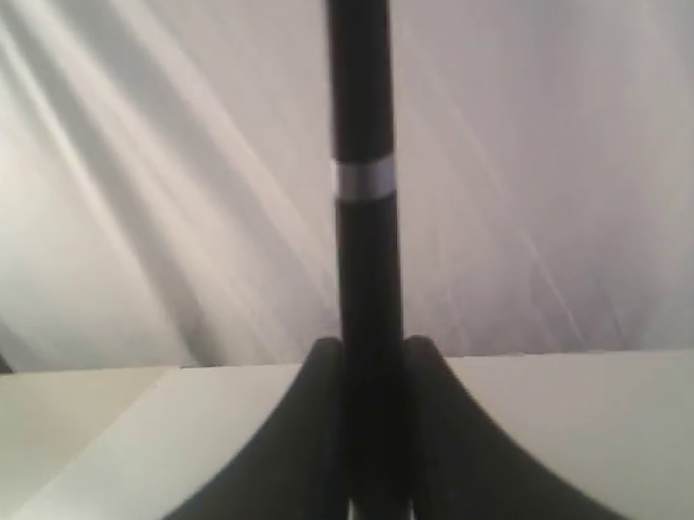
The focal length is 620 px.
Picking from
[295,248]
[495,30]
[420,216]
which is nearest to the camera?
[495,30]

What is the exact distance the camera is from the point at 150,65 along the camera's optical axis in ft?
3.006

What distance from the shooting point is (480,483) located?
0.236 ft

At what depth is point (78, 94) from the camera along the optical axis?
106.9cm

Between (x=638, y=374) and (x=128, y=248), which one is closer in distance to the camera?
(x=638, y=374)

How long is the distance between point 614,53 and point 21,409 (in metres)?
1.476

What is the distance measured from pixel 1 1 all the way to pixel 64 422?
2.564 ft

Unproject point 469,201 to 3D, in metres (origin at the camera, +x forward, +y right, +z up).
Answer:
(0.736, 0.147, 0.071)

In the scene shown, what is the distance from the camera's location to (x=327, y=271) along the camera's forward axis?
0.980 m

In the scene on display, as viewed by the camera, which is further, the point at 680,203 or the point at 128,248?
the point at 128,248

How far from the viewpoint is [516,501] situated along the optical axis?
0.221ft

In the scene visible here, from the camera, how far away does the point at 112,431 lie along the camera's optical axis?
1091 mm

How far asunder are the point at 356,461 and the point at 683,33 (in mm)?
531

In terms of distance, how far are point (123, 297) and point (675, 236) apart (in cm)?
121.0

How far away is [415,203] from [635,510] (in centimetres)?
42.9

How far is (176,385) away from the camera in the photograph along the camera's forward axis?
112.8 centimetres

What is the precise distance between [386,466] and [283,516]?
0.040 metres

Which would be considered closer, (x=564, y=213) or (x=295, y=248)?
(x=564, y=213)

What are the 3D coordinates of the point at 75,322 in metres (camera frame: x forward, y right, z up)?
(1.726, -0.737, -0.168)

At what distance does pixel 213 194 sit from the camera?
3.375 ft

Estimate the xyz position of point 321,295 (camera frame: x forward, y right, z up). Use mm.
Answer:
(1025, -42, -58)

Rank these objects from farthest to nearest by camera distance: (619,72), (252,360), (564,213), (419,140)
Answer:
(252,360)
(419,140)
(564,213)
(619,72)

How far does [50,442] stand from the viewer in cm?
119.4
